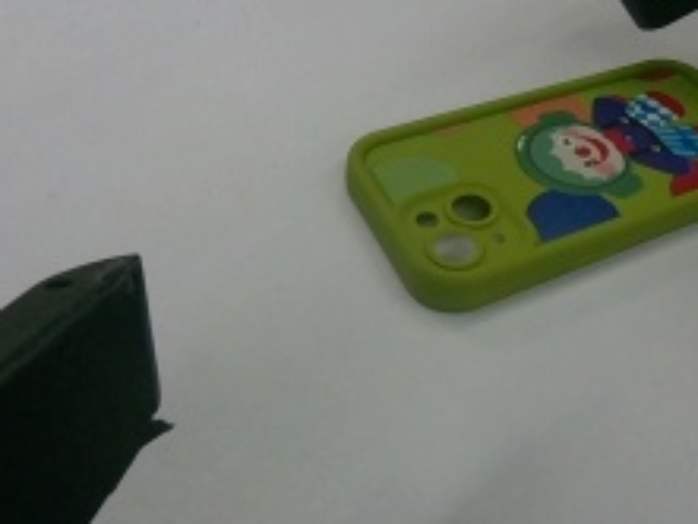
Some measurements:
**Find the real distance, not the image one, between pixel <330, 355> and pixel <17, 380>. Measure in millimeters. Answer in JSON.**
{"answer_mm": 128}

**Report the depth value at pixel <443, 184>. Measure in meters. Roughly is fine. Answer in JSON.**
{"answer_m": 0.22}

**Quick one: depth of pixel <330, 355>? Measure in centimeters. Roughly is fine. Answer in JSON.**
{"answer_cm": 19}

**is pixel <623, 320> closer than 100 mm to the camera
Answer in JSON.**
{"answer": false}

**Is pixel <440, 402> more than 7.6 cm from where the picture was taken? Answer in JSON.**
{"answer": true}

